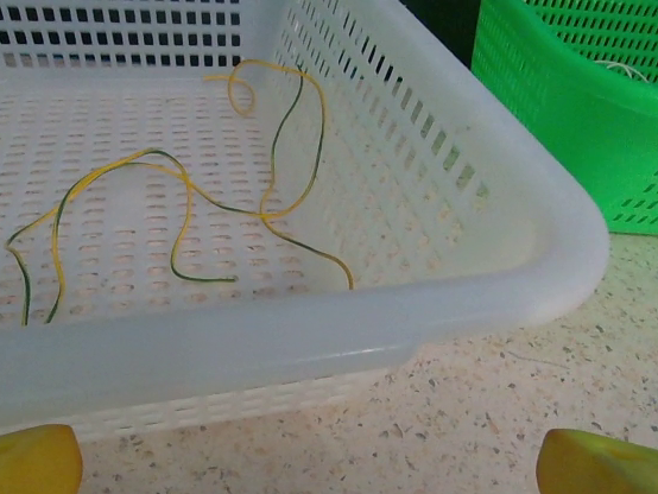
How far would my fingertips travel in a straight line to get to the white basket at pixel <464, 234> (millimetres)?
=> 84 mm
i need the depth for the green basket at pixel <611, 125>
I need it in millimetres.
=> 213 mm
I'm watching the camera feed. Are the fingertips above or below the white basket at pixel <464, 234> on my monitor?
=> Below
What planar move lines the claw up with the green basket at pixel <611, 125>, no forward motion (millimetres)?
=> Right 141 mm and up 42 mm
